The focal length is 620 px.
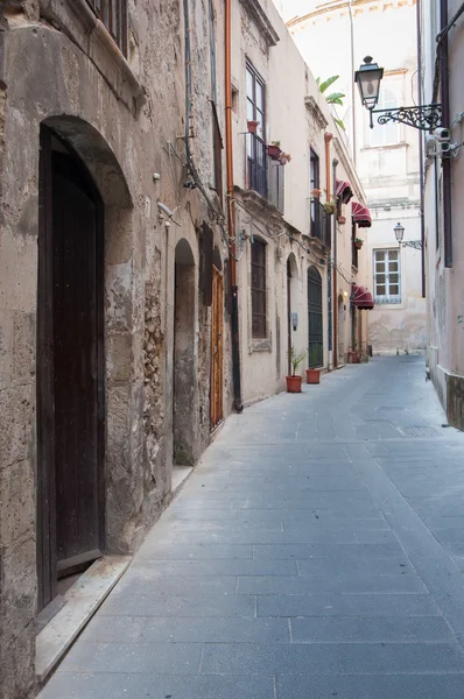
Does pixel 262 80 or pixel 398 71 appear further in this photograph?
pixel 398 71

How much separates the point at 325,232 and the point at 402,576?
47.6 feet

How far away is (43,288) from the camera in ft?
9.12

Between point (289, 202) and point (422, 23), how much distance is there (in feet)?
17.8

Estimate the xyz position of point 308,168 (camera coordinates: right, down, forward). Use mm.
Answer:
(1884, -4473, 15188)

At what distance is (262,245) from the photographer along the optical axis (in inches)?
458

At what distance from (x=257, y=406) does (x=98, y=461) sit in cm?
675

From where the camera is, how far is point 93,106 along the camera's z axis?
2.95 m

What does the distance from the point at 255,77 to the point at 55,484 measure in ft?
32.1

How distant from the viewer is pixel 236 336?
939 cm

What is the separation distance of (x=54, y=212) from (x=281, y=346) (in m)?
9.47

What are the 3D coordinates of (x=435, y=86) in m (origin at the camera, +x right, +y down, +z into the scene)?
(3.01, -3.88, 9.09)

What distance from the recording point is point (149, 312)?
4.26m

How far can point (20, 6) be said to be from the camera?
2.17m

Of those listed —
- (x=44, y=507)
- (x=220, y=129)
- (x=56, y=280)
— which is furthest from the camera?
(x=220, y=129)

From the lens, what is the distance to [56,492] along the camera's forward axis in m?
3.31

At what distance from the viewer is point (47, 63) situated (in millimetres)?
2336

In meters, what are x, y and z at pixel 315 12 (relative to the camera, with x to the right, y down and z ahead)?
(3.95, -15.98, 29.14)

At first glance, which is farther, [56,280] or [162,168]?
[162,168]

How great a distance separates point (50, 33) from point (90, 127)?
1.93 feet

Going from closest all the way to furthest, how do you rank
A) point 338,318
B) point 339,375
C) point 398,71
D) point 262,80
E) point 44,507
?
point 44,507
point 262,80
point 339,375
point 338,318
point 398,71

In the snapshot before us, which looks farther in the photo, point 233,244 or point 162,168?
point 233,244

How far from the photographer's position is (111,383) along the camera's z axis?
3686mm
